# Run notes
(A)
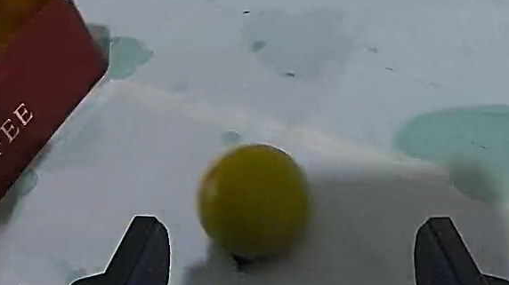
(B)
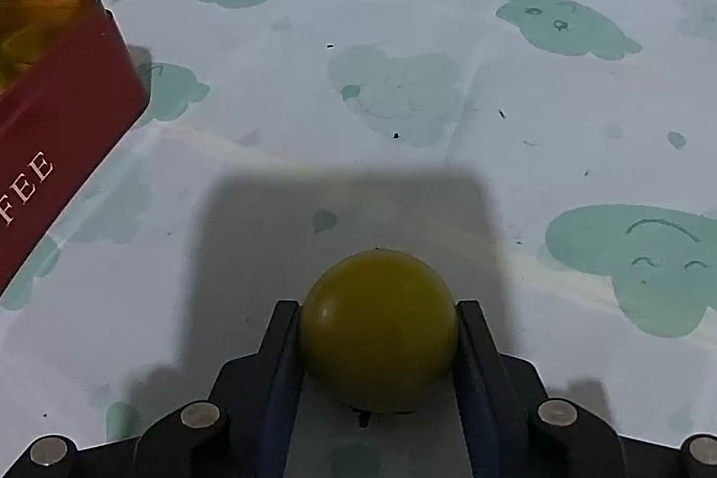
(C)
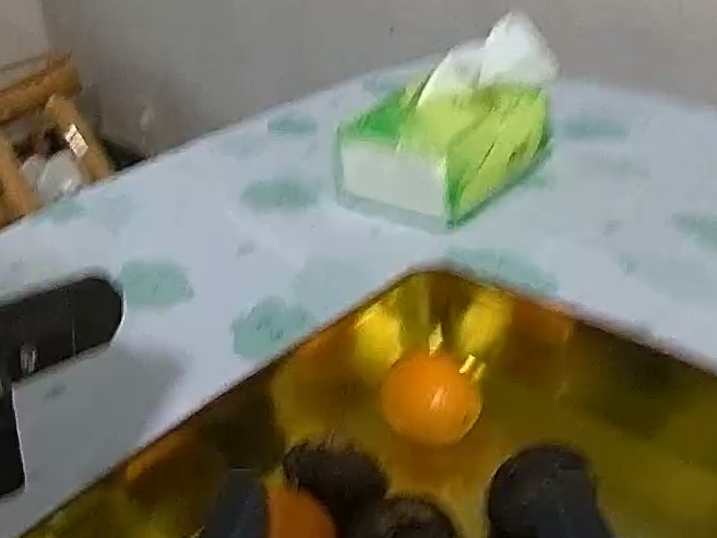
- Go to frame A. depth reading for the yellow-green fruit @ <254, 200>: 0.158 metres
